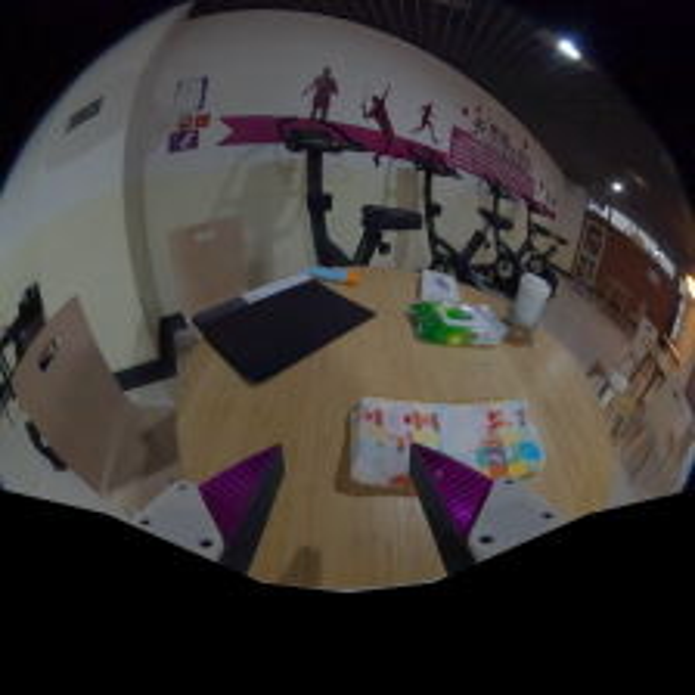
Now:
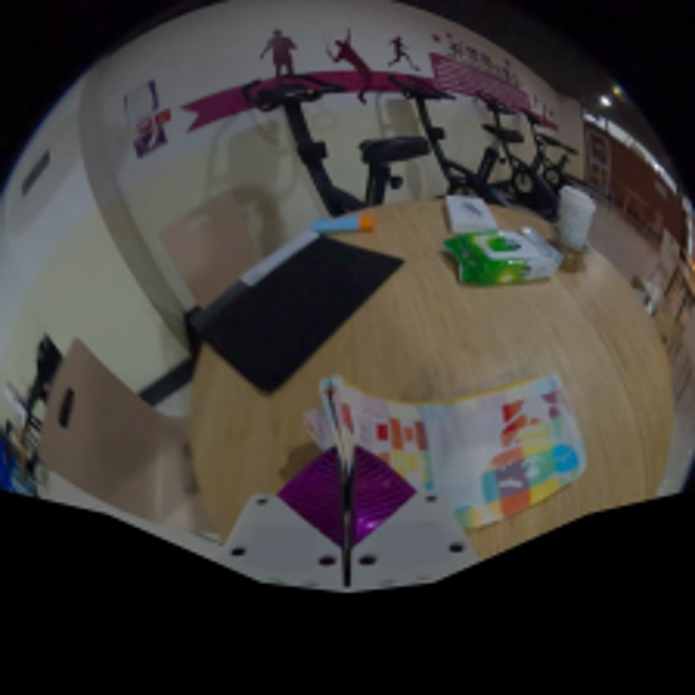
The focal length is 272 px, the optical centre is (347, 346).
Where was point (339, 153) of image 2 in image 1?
[342, 209]
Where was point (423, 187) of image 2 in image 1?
[408, 258]
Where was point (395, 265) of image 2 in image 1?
[368, 315]
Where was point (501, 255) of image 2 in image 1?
[454, 323]
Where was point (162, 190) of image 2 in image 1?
[178, 193]
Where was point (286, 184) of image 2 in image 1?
[287, 226]
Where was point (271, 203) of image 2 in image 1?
[268, 239]
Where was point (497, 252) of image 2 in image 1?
[452, 320]
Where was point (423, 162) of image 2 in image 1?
[414, 235]
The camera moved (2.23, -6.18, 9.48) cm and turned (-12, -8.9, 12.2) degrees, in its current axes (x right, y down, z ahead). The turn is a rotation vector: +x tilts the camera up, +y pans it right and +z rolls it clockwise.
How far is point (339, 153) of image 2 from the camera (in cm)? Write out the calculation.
Same point in image 1: (342, 209)
Lens distortion: too large to triangulate
Depth by eye ~ 165.0 cm
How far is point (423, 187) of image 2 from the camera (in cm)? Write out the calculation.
Same point in image 1: (408, 258)
Lens distortion: too large to triangulate
Depth by eye ~ 224.1 cm
